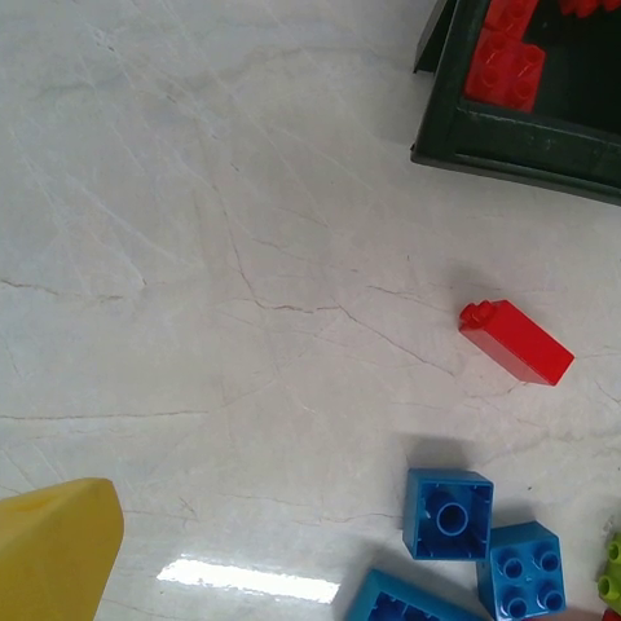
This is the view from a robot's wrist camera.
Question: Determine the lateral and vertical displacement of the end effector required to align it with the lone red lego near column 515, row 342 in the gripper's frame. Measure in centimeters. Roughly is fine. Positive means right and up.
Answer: (6, -3)

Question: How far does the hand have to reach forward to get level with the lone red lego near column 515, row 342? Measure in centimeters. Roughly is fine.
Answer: 11

